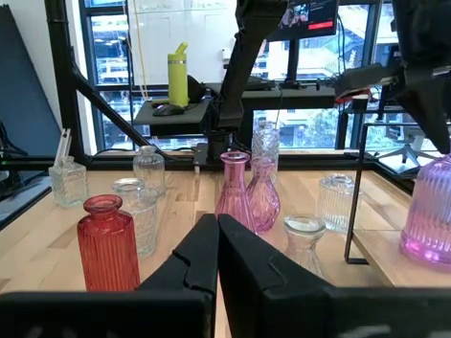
Q1. Which edge of the image, right or left, should be trimmed inward to remove the ribbed pink vase at <449, 207> while keeping the red vase at <104, 229>?
A1. right

Q2. If the robot pushed the ribbed pink vase at <449, 207> sideways toward the red vase at <104, 229>, would it push to the right or left, as seen by the camera?
A2. left

Q3. Which side should I shove the wooden board at <28, 259> from, left or right, so it slides out of the frame across the more distant side edge?
A3. left

